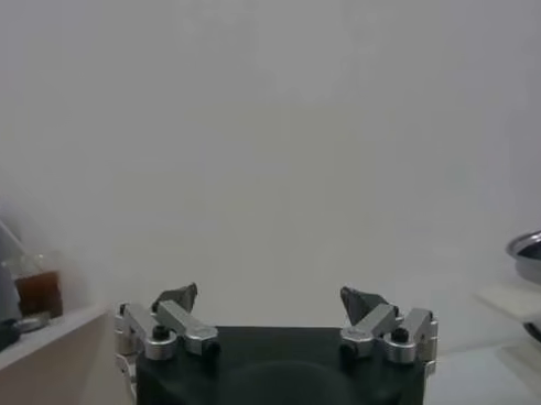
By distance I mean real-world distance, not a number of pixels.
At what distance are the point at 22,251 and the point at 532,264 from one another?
818mm

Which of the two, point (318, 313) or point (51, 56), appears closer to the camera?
point (318, 313)

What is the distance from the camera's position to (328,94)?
0.664 m

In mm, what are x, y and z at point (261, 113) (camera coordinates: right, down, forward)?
(-17, -163, 673)

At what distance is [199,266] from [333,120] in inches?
14.25

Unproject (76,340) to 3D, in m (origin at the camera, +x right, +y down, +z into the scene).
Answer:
(-0.382, 0.272, 0.690)

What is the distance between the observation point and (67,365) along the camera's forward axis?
0.690 m

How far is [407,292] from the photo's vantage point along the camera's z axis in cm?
63.8

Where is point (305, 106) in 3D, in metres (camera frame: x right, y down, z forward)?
(0.063, -0.174, 0.666)

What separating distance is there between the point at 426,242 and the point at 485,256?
0.098 m

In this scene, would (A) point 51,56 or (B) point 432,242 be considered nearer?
(B) point 432,242

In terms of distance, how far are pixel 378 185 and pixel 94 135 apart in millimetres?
549

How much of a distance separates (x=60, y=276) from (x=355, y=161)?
585 mm

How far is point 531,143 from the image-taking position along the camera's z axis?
2.057 feet

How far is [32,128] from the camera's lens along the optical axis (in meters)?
0.715

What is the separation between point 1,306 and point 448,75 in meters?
0.929

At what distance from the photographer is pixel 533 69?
0.633 metres

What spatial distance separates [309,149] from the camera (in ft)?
2.172

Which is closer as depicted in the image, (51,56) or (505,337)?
(505,337)

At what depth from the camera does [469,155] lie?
63.6 cm

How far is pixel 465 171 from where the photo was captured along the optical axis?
63.5cm
